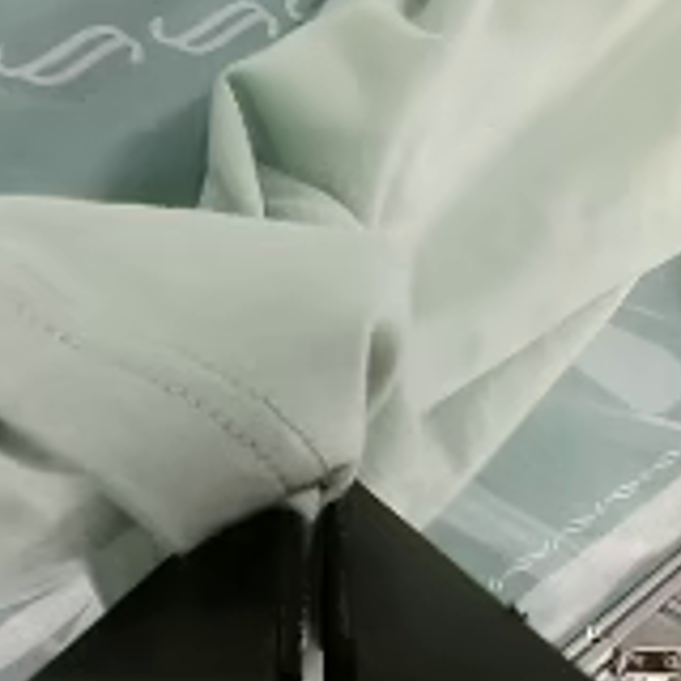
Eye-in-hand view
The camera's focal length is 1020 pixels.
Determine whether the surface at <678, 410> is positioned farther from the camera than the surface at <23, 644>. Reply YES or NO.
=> YES
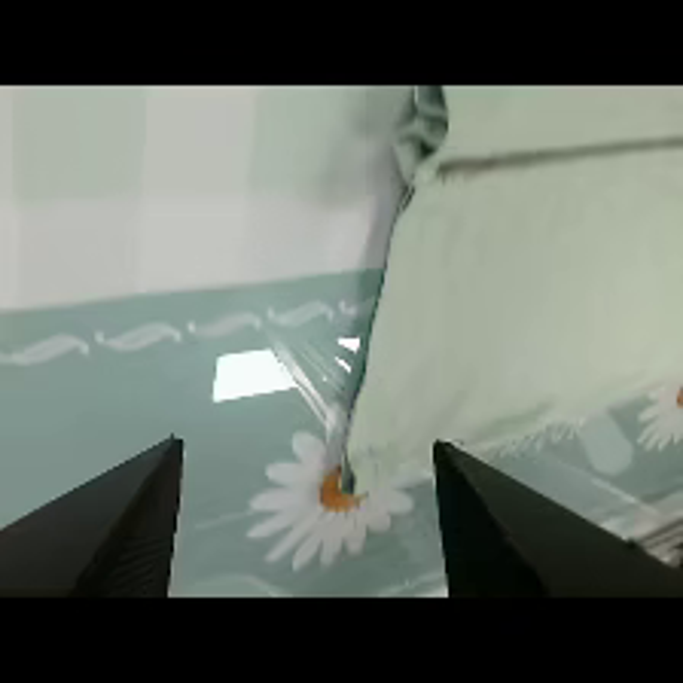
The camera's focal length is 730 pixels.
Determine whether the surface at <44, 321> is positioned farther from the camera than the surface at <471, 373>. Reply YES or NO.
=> NO
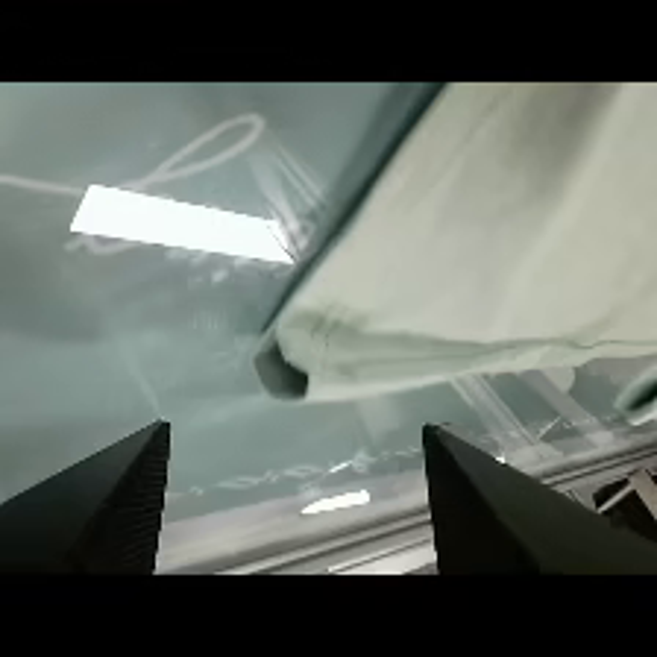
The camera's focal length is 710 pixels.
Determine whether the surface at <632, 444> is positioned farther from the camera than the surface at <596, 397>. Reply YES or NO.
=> YES
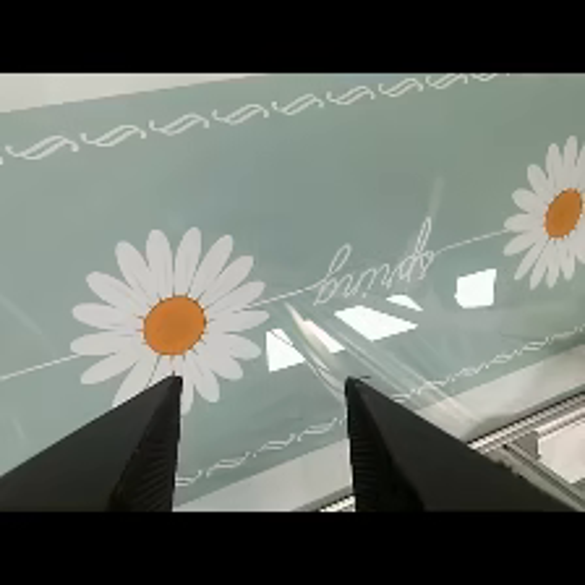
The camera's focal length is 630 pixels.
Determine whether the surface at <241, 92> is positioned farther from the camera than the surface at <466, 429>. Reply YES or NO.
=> NO
